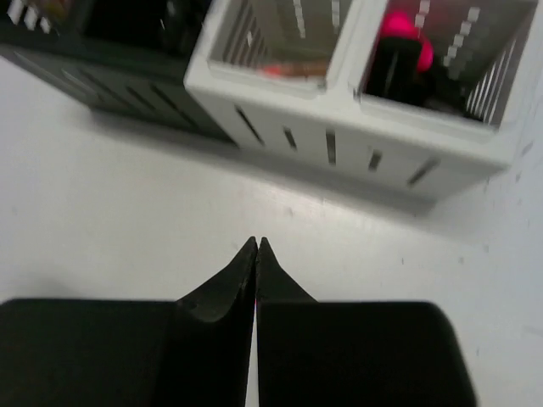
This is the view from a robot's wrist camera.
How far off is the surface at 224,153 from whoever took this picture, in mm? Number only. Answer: 331
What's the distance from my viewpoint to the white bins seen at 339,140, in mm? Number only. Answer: 209
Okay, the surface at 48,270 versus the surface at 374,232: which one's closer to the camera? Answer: surface at 374,232
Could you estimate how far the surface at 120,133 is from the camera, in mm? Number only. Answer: 358
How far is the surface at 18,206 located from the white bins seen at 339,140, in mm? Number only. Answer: 369
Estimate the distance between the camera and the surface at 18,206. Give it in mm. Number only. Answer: 371
